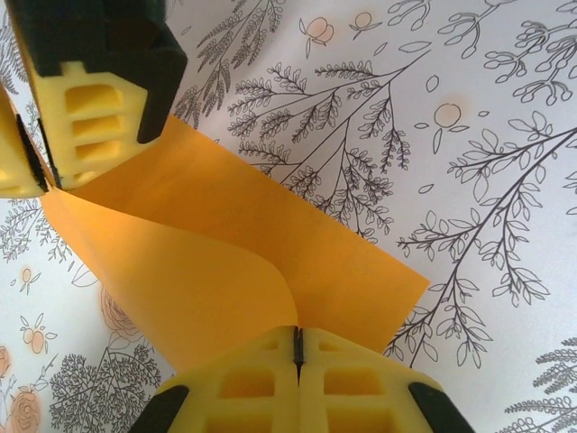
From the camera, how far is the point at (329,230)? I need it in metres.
Roughly 0.142 m from the viewpoint.

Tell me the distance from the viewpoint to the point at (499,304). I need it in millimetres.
Roughly 115 mm from the viewpoint.

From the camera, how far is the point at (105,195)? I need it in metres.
About 0.195 m.

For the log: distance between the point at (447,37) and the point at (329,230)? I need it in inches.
approx 3.4 in

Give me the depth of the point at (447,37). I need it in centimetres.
It's about 13.1 cm away.

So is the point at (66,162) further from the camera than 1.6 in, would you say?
yes

